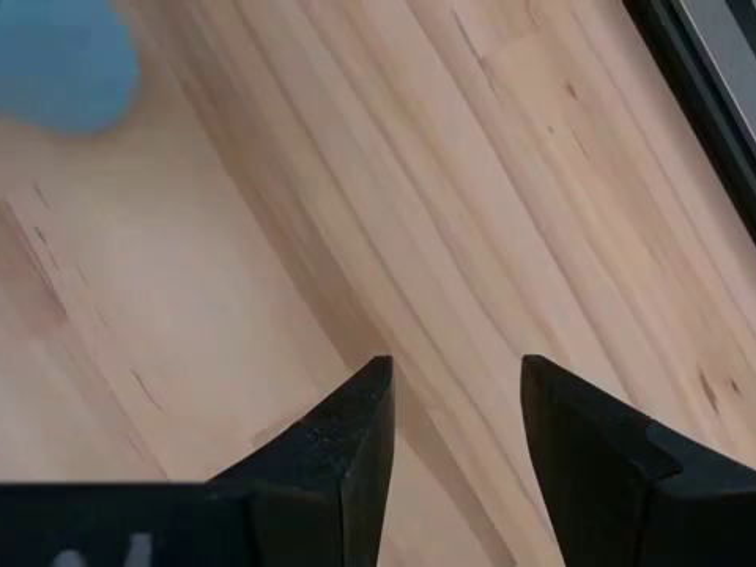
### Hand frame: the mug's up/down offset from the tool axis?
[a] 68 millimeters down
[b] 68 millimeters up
b

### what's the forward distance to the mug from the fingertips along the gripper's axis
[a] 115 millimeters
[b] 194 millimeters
a

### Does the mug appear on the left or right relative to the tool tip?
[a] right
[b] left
b

